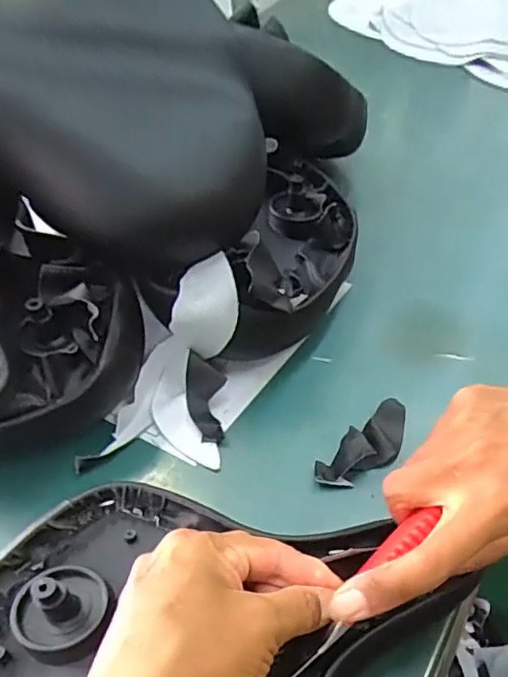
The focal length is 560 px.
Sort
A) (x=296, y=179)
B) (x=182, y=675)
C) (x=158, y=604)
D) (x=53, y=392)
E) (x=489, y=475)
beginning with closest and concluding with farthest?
(x=182, y=675) → (x=158, y=604) → (x=489, y=475) → (x=53, y=392) → (x=296, y=179)

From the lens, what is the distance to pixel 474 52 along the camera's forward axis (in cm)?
77.8

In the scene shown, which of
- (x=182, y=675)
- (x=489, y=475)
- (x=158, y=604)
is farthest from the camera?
(x=489, y=475)

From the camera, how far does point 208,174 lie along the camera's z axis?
1.264 feet

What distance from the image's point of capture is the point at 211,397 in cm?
39.5

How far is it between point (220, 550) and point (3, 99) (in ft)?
0.89

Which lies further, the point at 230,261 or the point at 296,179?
the point at 296,179

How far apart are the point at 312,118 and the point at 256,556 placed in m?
0.37

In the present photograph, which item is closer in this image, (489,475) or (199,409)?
(489,475)

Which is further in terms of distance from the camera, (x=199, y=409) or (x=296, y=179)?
(x=296, y=179)

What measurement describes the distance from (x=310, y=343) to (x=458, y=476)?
0.719 ft

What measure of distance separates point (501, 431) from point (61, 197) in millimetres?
281

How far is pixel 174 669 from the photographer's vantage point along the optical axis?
0.16 meters

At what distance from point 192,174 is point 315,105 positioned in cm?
16.1

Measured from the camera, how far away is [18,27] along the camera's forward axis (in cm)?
37.2

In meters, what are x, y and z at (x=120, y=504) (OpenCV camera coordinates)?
(-0.064, 0.083, 0.276)

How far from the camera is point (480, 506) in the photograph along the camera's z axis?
0.20m

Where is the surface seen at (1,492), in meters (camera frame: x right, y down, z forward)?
(-0.149, 0.098, 0.357)

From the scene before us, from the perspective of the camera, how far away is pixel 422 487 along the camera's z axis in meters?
0.23

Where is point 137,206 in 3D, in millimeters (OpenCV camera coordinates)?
(-61, -66, 372)

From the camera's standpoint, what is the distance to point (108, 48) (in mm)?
378

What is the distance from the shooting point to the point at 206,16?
1.355 ft
